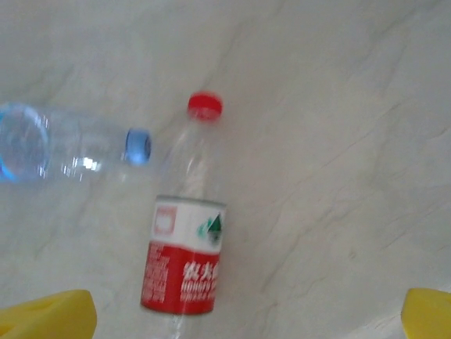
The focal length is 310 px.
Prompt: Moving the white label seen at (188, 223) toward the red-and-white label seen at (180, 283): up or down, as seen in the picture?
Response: down

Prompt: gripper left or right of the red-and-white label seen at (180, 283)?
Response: right

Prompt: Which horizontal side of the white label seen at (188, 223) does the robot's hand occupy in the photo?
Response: right

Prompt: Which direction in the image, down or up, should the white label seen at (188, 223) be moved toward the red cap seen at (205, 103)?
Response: up

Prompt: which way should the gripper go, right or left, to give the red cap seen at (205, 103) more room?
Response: right

